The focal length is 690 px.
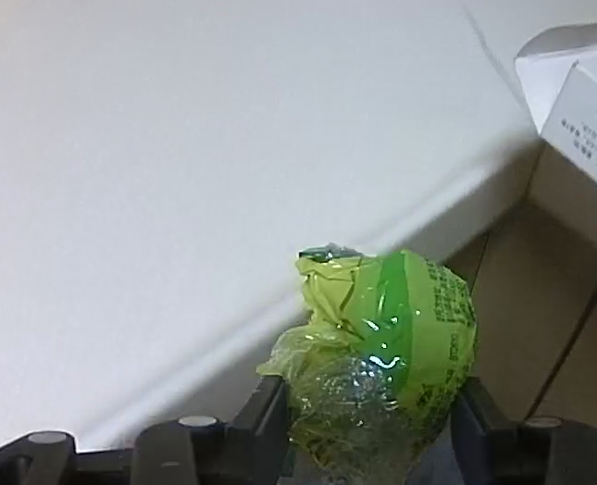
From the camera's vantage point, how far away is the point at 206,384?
0.21m

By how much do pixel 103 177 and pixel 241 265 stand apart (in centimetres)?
7.2

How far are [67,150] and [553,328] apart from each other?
27.7 cm

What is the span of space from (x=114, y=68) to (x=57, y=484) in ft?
0.85

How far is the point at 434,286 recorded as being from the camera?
15.4 centimetres

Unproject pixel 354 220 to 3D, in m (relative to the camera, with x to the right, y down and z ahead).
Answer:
(0.020, -0.008, 0.248)

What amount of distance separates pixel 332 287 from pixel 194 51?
0.20 meters

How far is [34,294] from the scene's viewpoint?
0.739ft

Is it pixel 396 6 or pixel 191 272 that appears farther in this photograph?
pixel 396 6

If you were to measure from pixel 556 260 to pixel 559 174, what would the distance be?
7.9 cm

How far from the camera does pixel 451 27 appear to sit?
0.34 metres

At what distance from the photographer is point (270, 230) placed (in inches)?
9.65

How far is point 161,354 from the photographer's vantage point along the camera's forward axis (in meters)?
0.21

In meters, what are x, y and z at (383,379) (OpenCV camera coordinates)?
(0.018, 0.029, 0.143)

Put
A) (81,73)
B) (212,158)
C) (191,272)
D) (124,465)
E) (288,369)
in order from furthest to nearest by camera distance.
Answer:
(81,73)
(212,158)
(191,272)
(288,369)
(124,465)

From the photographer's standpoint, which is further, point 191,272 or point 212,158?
point 212,158

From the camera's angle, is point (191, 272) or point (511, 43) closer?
point (191, 272)

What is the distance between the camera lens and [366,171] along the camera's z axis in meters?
0.27

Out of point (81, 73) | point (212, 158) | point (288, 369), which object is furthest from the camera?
point (81, 73)

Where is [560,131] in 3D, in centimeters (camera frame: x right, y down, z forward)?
(7.2, -3.1, 17.8)

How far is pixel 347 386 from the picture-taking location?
14.4cm

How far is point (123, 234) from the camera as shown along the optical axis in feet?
0.80

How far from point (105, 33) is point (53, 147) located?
0.09 m
